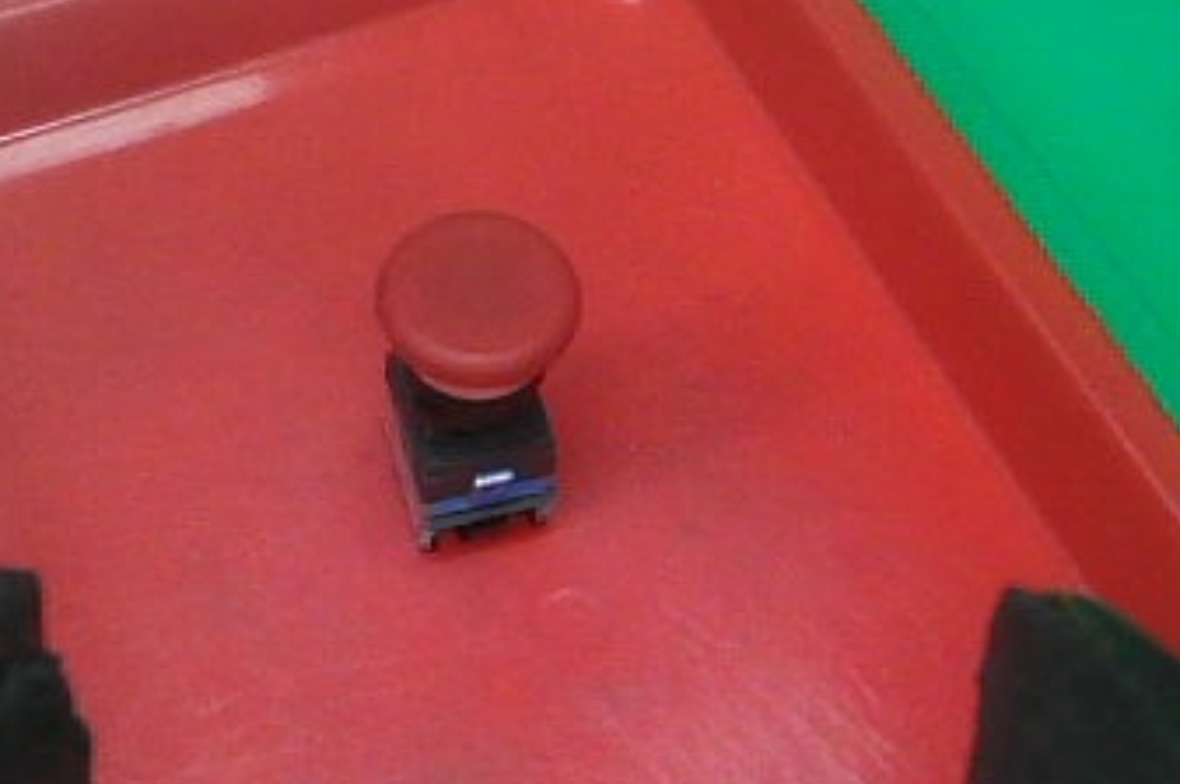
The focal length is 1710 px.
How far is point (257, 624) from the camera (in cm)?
35.6
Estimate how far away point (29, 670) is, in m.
0.10
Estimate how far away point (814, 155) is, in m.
0.43
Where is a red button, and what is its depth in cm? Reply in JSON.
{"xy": [470, 292], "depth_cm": 31.6}
